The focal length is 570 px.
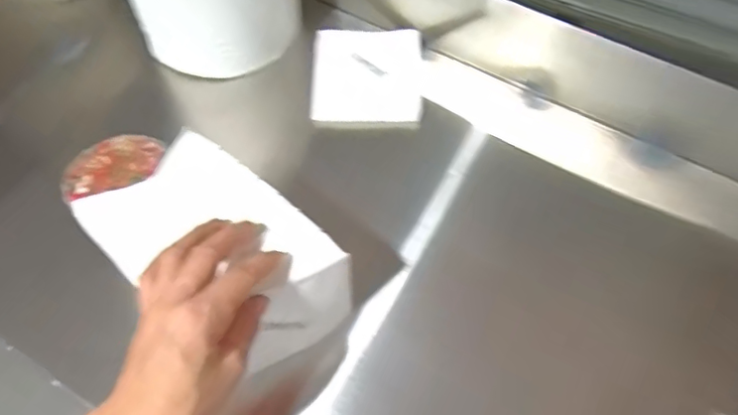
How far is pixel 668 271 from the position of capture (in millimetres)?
627

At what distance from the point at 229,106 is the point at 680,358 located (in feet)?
2.012

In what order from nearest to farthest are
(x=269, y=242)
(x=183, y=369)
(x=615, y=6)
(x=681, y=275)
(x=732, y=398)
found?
(x=183, y=369) → (x=269, y=242) → (x=732, y=398) → (x=681, y=275) → (x=615, y=6)

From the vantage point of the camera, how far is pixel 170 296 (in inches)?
13.52

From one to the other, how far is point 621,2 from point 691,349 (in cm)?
180.8

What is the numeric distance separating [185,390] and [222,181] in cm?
16.9

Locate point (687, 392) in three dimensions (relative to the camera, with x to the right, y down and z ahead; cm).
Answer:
(32.5, 18.8, 58.0)

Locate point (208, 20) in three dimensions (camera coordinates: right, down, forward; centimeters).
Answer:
(-16.7, -19.5, 59.5)

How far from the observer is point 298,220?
0.421 meters

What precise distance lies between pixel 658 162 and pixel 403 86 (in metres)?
0.285

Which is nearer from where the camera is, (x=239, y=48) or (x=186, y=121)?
(x=239, y=48)

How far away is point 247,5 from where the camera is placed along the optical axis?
0.570m

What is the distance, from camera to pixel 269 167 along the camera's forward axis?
86.5cm

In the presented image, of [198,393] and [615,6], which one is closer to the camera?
[198,393]

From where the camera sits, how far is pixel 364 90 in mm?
626

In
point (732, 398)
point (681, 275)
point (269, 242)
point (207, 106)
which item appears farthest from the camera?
point (207, 106)

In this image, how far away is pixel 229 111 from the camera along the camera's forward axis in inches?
30.21

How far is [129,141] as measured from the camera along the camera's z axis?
0.488 m

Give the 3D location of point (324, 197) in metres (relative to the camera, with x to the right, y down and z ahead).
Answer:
(-0.073, -0.017, 0.940)

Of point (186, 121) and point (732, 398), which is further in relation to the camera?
point (186, 121)

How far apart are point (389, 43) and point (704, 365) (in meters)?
0.475

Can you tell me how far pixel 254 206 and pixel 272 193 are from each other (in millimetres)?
17

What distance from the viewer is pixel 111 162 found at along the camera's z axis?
1.564 feet
